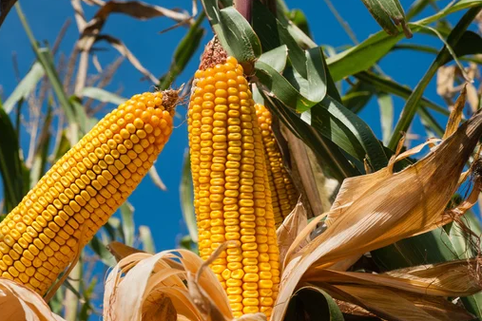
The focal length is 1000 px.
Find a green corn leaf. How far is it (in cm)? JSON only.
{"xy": [48, 69], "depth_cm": 113.4}
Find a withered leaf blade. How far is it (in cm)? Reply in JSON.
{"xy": [139, 10], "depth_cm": 119.7}
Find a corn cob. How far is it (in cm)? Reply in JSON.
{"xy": [232, 185], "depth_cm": 66.9}
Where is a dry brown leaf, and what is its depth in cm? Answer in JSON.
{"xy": [292, 229], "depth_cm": 70.8}
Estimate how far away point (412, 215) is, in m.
0.661
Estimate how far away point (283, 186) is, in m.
0.771
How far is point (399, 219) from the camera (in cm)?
66.0
